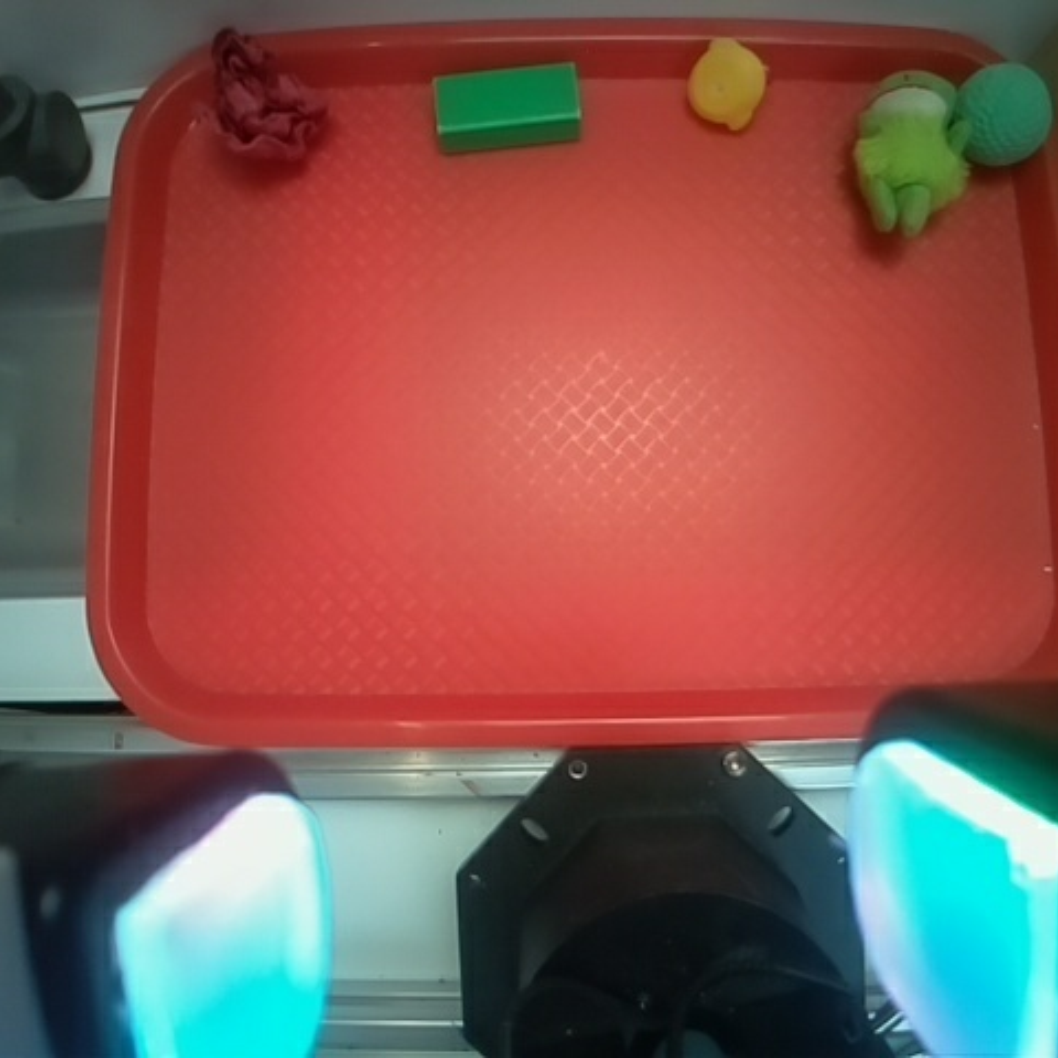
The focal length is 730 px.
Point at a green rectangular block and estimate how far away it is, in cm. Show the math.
Pixel: (510, 104)
Opposite edges: (435, 116), (579, 101)
Apparent size = √((579 - 435)² + (116 - 101)²) = 145 px
Real size ≈ 6.1 cm
Distance from the camera = focal length · real size / apparent size = 730 · 6.1 / 145 = 30.7 cm
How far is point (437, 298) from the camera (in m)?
0.304
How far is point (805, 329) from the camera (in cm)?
30.5
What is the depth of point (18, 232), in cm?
31.6
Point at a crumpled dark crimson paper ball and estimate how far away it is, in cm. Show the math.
Pixel: (258, 100)
Opposite edges: (214, 71), (307, 152)
Apparent size = √((307 - 214)² + (152 - 71)²) = 123 px
Real size ≈ 4.9 cm
Distance from the camera = focal length · real size / apparent size = 730 · 4.9 / 123 = 29.1 cm
